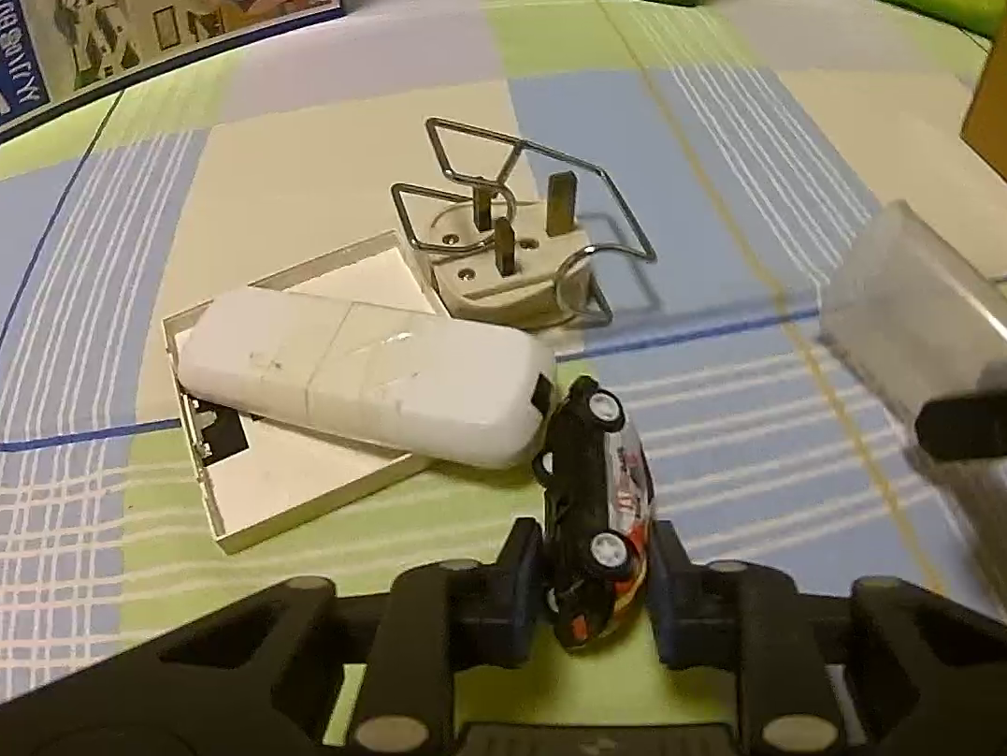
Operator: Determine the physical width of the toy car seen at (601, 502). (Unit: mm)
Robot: I'd estimate 24 millimetres.
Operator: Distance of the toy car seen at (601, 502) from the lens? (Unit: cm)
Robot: It's 14.7 centimetres away.
